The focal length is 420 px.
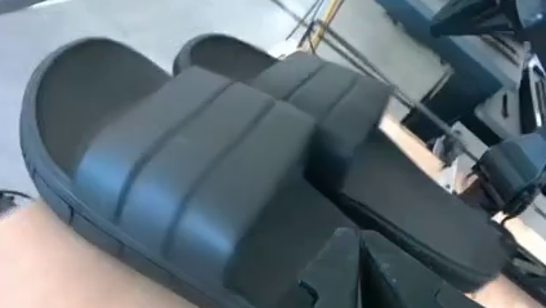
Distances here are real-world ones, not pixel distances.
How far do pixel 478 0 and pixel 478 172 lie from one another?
314 millimetres

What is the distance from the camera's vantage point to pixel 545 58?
0.276 metres

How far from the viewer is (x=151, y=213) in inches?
7.85

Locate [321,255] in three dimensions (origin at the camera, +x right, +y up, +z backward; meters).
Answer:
(0.010, -0.021, -0.086)

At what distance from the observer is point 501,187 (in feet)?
1.748

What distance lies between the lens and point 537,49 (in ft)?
0.898

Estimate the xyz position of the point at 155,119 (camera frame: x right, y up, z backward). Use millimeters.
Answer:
(-60, 18, -225)

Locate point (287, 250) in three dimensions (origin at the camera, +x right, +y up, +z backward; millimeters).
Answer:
(9, -55, -234)

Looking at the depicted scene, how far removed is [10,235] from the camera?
0.732 ft

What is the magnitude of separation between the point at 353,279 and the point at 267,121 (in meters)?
0.173

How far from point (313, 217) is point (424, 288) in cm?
19.2

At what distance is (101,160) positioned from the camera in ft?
0.683

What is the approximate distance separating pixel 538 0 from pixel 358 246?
0.900 feet

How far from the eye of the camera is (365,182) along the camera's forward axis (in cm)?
30.4

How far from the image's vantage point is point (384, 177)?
320 mm

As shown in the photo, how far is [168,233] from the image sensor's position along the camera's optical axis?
0.198 metres
